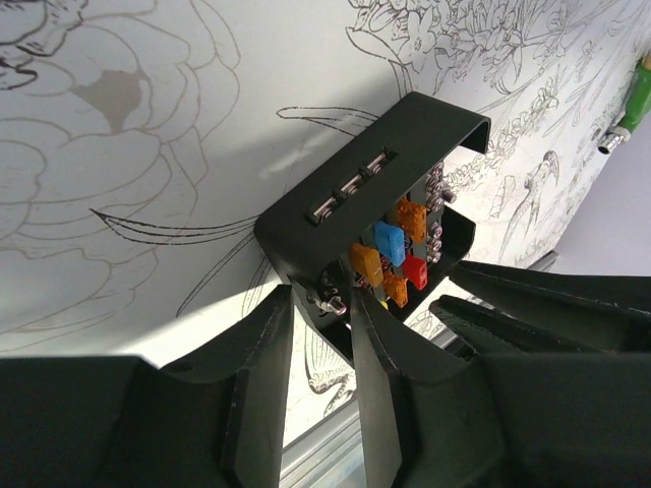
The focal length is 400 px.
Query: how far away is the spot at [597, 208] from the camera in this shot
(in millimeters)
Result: 608 millimeters or so.
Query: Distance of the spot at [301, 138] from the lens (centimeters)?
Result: 12.9 centimeters, roughly.
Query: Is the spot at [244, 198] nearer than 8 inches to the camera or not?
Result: yes
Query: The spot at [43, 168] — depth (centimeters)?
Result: Roughly 8.2 centimeters.
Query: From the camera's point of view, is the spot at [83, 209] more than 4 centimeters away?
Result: yes
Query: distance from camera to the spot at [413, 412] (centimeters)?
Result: I'd say 5.1 centimeters.
